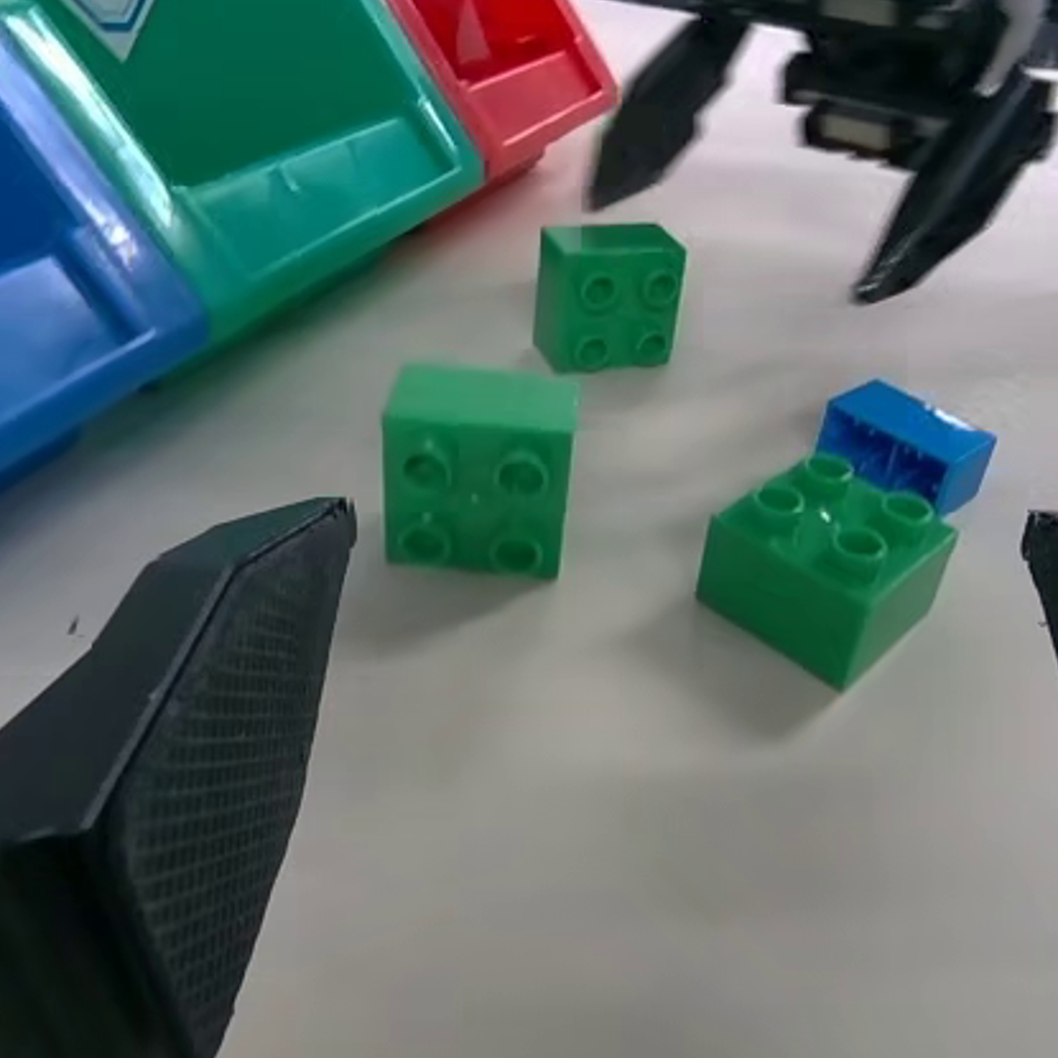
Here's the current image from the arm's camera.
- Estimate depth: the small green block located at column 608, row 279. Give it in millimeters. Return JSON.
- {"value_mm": 242}
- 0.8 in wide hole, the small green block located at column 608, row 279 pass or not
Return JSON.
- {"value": false}
